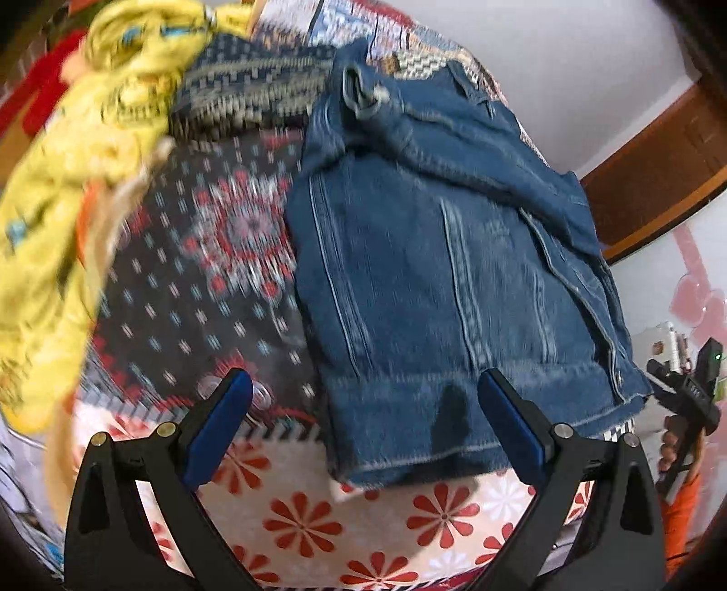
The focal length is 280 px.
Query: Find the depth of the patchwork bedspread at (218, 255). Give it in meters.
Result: 0.163 m.
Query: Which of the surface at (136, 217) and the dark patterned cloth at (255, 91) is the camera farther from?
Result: The dark patterned cloth at (255, 91).
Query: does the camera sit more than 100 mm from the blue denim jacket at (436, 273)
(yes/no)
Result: Yes.
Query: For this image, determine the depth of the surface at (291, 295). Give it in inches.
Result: 6.8 in.
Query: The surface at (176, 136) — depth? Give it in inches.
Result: 8.0 in.
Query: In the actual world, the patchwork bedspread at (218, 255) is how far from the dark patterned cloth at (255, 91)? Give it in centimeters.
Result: 18.8 cm.
